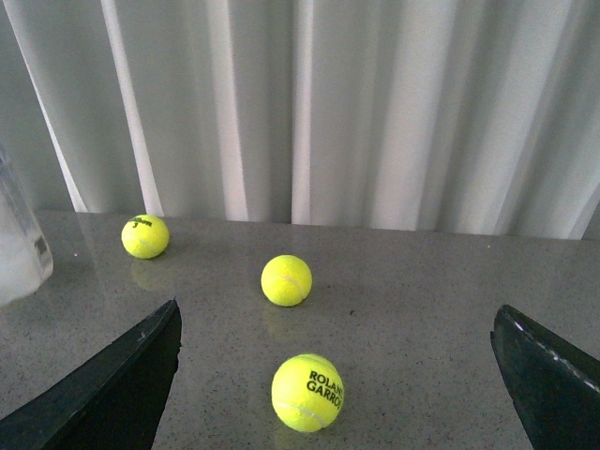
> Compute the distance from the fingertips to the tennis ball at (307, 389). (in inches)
9.9
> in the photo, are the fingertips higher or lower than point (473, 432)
higher
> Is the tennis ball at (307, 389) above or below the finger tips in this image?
below
